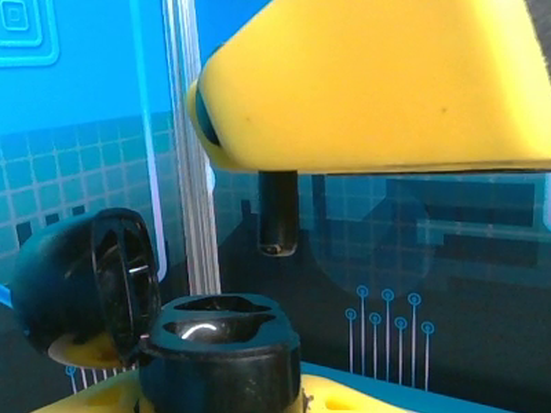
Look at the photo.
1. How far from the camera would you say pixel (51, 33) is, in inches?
Roughly 24.9 inches
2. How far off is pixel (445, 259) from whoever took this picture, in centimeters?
Roughly 72.2 centimeters
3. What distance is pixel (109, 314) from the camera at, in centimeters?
Roughly 8.2 centimeters
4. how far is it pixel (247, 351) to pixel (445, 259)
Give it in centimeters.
Roughly 70.0 centimeters
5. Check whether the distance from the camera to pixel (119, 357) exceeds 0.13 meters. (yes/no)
No
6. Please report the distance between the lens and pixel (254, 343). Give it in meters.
Roughly 0.063 meters
